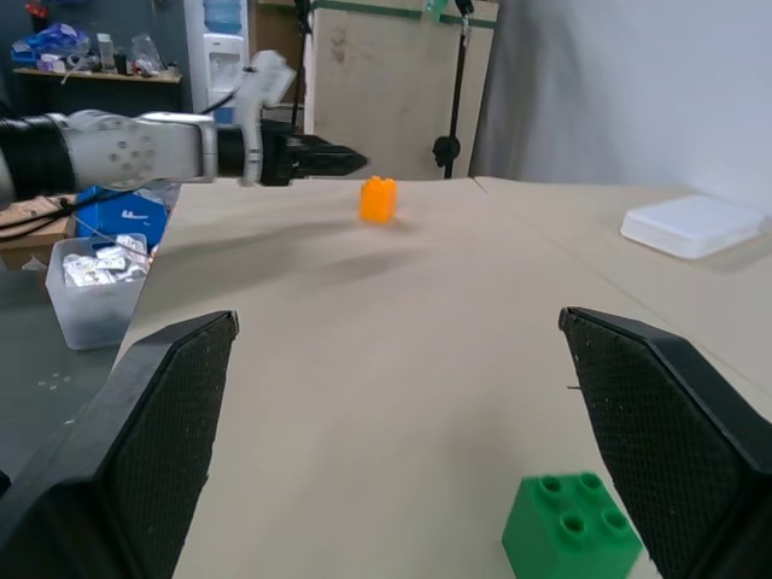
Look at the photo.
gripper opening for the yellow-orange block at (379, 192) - 4 cm
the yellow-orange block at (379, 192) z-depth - 52 cm
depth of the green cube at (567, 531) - 16 cm
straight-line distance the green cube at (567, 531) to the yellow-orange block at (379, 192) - 41 cm
